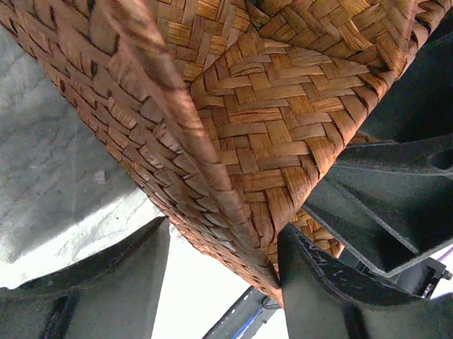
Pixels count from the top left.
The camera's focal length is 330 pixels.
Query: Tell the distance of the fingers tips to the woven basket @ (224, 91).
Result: 2.3 inches
